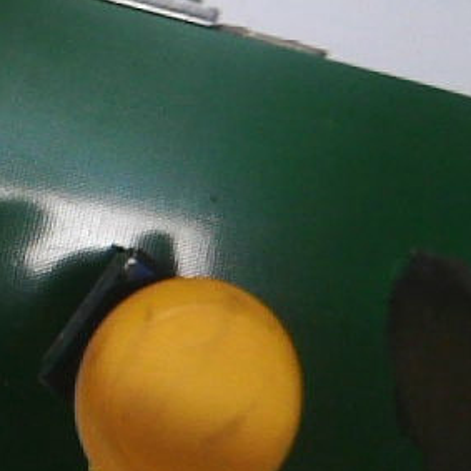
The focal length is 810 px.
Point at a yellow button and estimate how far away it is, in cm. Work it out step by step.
Position in the image: (187, 388)
Opposite edges: (75, 397), (302, 397)
Apparent size = 302 - 75 = 227 px
Physical size ~ 3.9 cm
Distance = focal length * physical size / apparent size = 810 * 3.9 / 227 = 13.9 cm
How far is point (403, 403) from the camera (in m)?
0.11
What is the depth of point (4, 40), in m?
0.21
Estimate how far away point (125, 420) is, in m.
0.14
